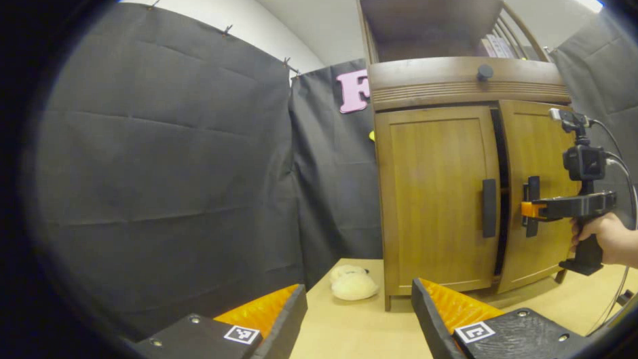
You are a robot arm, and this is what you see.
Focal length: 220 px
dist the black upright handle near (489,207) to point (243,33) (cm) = 234
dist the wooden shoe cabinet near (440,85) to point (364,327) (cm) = 78
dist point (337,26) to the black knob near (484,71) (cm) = 278
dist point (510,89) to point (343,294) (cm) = 85
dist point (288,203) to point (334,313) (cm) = 79
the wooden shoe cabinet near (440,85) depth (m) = 0.43
